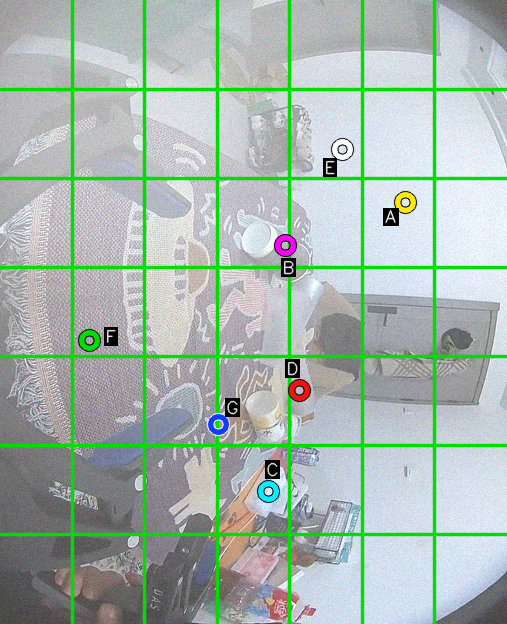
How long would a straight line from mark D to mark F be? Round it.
54 cm
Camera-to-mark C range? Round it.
49 cm
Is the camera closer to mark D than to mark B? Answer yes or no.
No
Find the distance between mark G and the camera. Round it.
37 cm
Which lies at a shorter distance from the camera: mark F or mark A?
Mark F
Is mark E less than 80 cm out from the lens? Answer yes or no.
No
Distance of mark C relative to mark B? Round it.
59 cm
